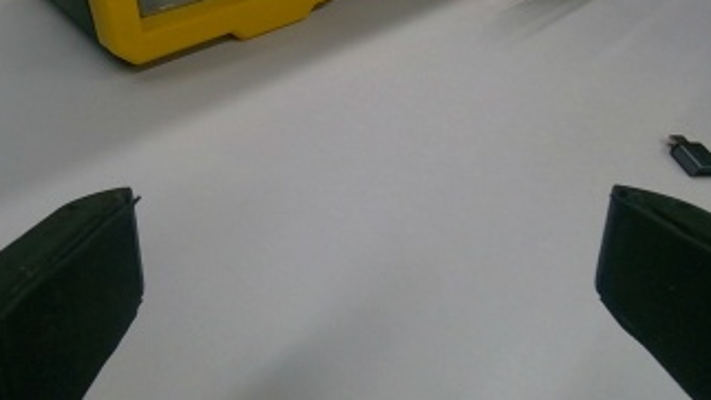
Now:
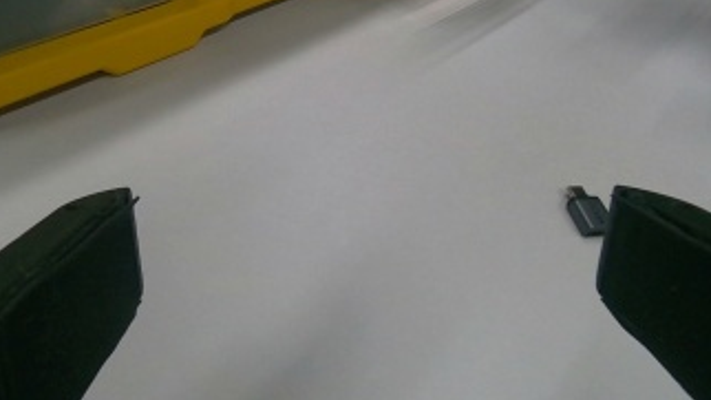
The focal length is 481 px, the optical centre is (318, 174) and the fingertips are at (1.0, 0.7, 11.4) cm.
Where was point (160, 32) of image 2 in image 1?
[279, 2]
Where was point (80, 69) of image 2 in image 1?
[218, 30]
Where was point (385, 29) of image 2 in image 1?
[470, 10]
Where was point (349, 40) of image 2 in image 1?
[442, 17]
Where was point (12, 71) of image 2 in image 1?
[168, 26]
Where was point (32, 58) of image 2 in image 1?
[181, 17]
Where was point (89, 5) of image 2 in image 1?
out of view
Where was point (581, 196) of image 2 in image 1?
[684, 143]
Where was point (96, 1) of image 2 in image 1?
out of view
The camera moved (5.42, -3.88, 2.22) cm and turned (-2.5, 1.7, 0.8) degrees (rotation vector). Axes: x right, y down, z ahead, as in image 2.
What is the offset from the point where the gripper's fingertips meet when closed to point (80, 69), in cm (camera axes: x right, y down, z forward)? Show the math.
Same point in image 1: (218, 30)
Lens distortion: small
Corrected for the turn = (218, 30) rotated by (2.5, -1.7, -0.8) degrees = (199, 7)
Parallax in x = 199 − 80 = 119 px
Pixels from centre = 199 − 318 = -119 px
Depth = (focal length × move right − pixels from centre × move ahead) / parallax = (481 × 5.42 − (-119) × 2.22) / 119 = (2607.02 − (-264.18)) / 119 = 2871.2 / 119 = 24.1 cm
Right of the camera = (x − centre x) × depth / focal length = (80 − 318) × 24.1 / 481 = -11.9 cm
Down from the camera = (y − centre y) × depth / focal length = (69 − 174) × 24.1 / 481 = -5.3 cm
From the fingertips = (right, down, depth) − fingertips = (-11.9, -5.3, 24.1) − (1.0, 0.7, 11.4) = (-12.9, -6.0, 12.7) cm
Is that point where the fingertips would close? no
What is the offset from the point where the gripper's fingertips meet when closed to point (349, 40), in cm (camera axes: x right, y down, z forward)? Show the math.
Same point in image 1: (442, 17)
Lens distortion: small
Corrected for the turn = (442, 17) rotated by (2.5, -1.7, -0.8) degrees = (426, -7)
Parallax in x = 426 − 349 = 77 px
Pixels from centre = 426 − 318 = 108 px
Depth = (focal length × move right − pixels from centre × move ahead) / parallax = (481 × 5.42 − 108 × 2.22) / 77 = (2607.02 − 239.76) / 77 = 2367.26 / 77 = 30.7 cm
Right of the camera = (x − centre x) × depth / focal length = (349 − 318) × 30.7 / 481 = 2.0 cm
Down from the camera = (y − centre y) × depth / focal length = (40 − 174) × 30.7 / 481 = -8.6 cm
From the fingertips = (right, down, depth) − fingertips = (2.0, -8.6, 30.7) − (1.0, 0.7, 11.4) = (1.0, -9.3, 19.3) cm
Is that point where the fingertips would close? no
